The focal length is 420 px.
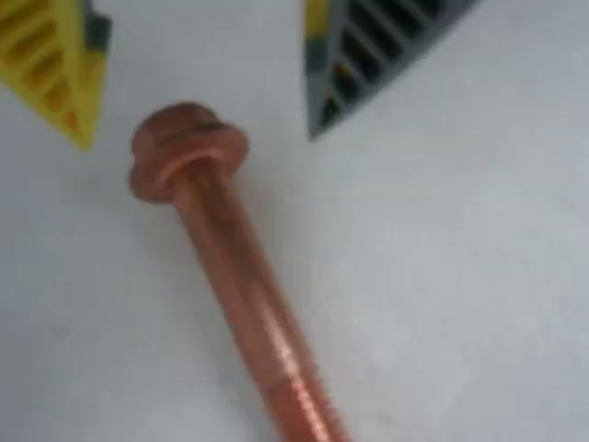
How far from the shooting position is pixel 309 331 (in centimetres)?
17.1

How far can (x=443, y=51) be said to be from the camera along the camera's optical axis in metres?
0.15

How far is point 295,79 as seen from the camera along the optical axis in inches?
5.80

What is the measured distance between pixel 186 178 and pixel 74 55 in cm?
4.6

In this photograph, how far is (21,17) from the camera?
7.3 cm

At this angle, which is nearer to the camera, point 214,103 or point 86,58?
point 86,58

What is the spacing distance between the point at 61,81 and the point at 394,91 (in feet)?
0.37

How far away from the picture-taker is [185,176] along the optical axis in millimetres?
119

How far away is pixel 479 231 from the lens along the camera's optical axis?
17.4 centimetres

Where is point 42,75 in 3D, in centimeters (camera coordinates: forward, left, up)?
(8.1, 4.7, 2.7)

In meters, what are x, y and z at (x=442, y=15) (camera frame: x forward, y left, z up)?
(0.063, -0.024, 0.030)

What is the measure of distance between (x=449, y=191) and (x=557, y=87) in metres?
0.06

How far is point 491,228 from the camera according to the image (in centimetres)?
17.4

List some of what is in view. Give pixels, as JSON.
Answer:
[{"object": "copper-coloured metal bolt", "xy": [240, 286]}, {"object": "white paper sheet", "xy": [479, 277]}]

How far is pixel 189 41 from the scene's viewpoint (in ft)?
0.46

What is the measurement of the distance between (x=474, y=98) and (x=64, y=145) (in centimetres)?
14.8

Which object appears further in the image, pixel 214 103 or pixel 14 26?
pixel 214 103
